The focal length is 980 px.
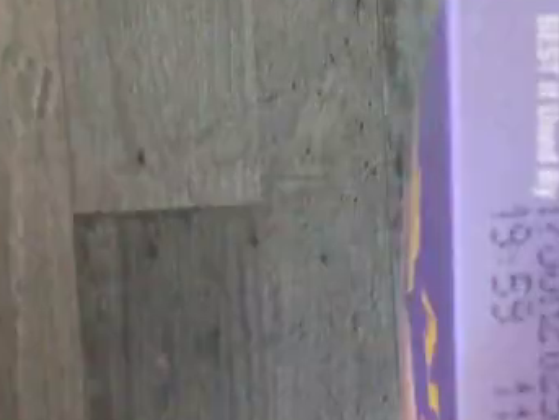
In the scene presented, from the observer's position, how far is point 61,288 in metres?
0.450

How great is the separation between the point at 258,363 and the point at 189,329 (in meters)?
0.035

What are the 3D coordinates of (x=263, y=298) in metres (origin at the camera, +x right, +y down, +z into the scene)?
(-0.007, 0.040, 0.444)

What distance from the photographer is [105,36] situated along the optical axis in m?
0.447

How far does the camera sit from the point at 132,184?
44.7 cm

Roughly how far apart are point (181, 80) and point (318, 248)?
9.7 centimetres

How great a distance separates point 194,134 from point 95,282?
0.080m

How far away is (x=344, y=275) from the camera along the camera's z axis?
442 millimetres

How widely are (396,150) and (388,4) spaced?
0.065m

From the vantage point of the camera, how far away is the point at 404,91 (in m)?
0.439

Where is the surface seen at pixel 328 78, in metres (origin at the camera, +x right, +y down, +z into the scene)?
(0.022, -0.059, 0.441)

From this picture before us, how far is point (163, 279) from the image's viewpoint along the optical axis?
44.7 centimetres

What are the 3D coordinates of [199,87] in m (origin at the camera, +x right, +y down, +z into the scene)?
(-0.035, -0.055, 0.445)

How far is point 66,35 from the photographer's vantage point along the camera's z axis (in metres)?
0.449

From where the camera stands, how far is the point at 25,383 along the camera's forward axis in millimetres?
451

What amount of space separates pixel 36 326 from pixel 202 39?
0.487 feet

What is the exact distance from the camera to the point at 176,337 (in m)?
0.447

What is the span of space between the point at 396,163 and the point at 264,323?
0.094 m
